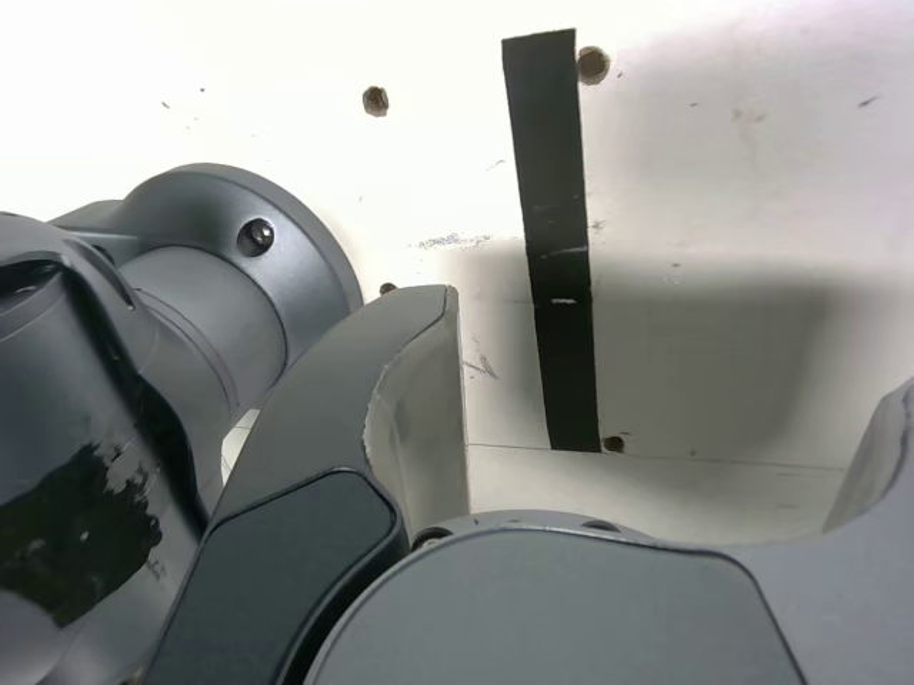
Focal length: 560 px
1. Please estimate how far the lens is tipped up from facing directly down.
37 deg
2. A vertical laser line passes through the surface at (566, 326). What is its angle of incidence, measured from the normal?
0 deg
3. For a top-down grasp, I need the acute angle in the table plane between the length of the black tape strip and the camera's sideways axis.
80 deg
